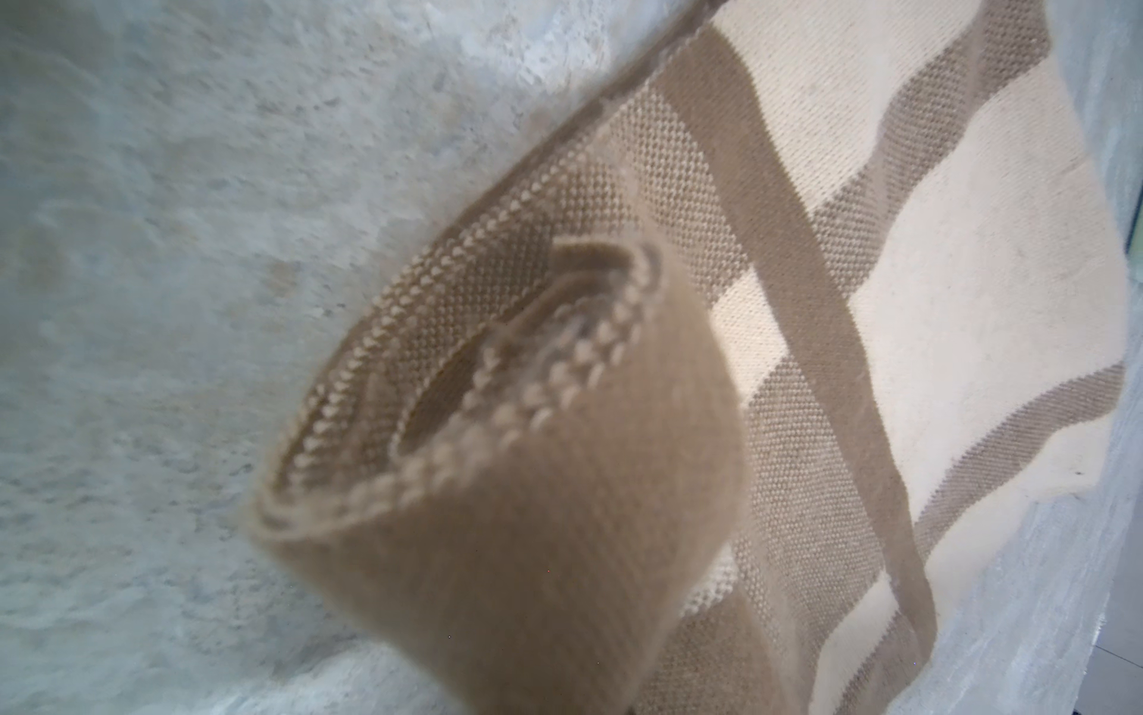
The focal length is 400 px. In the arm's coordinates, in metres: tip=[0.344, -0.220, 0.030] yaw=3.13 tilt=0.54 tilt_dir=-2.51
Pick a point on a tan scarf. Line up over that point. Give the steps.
Tan scarf: pixel (787, 475)
Spot straight below the gripper: (531, 554)
Offset right in the image ≈ 0.102 m
Offset up in the image ≈ 0.004 m
Image right, in the arm's axes = (cos(yaw), sin(yaw)) = (cos(3.13), sin(3.13)) = (-1.000, 0.012)
Image up, in the arm's axes = (-sin(yaw), cos(yaw)) = (-0.012, -1.000)
Move = offset right * image right + offset up * image up = 0.102 * (-1.000, 0.012) + 0.004 * (-0.012, -1.000) = (-0.102, -0.003) m
Goal = tip + move = (0.344, -0.220) + (-0.102, -0.003) = (0.242, -0.223) m
Length of the move = sqrt((-0.102)^2 + (-0.003)^2) = 0.102 m
Lined up before moving (within 0.02 m)? 0.102 >= 0.02, so no
